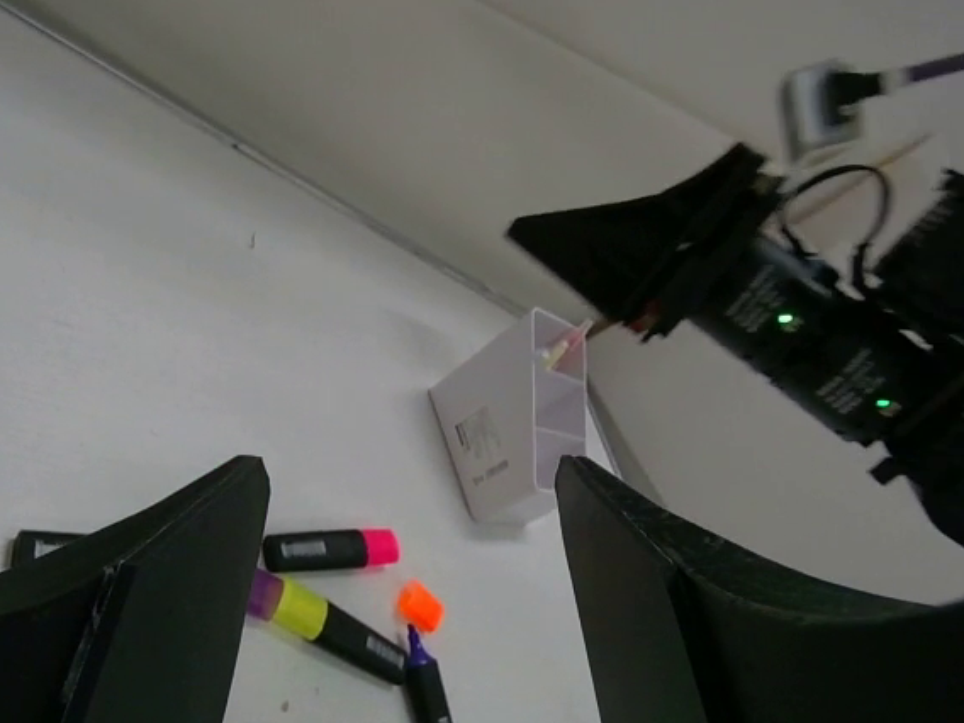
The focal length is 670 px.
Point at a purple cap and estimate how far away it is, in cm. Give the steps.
Position in the image: (267, 586)
Opposite edges: (259, 618), (270, 574)
Size in the image = √((270 − 259)² + (618 − 574)²) = 45 px
Physical size ≈ 2.5 cm
Depth = focal length × physical size / size in the image = 670 × 2.5 / 45 = 37.2 cm
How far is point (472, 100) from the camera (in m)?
0.675
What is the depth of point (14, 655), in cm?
6.1
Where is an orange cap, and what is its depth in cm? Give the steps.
Position in the image: (418, 606)
Opposite edges: (402, 590), (437, 625)
Size in the image = √((437 − 402)² + (625 − 590)²) = 49 px
Physical size ≈ 3.4 cm
Depth = focal length × physical size / size in the image = 670 × 3.4 / 49 = 46.5 cm
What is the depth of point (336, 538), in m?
0.433
